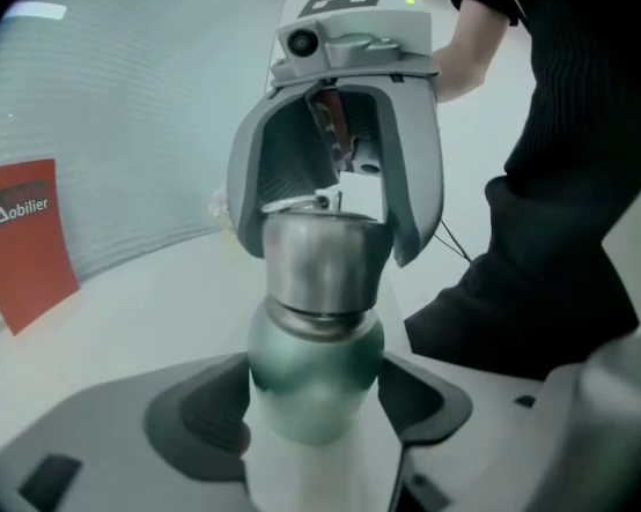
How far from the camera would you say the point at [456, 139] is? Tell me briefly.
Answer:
About 0.75 m from the camera.
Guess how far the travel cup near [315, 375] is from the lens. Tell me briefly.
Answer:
0.06 m, roughly.
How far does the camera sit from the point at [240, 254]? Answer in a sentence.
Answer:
The point at [240, 254] sits about 0.46 m away.
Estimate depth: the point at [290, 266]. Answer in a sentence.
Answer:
The camera is 0.06 m from the point at [290, 266].
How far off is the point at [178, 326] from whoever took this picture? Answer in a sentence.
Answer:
I'd say 0.19 m.
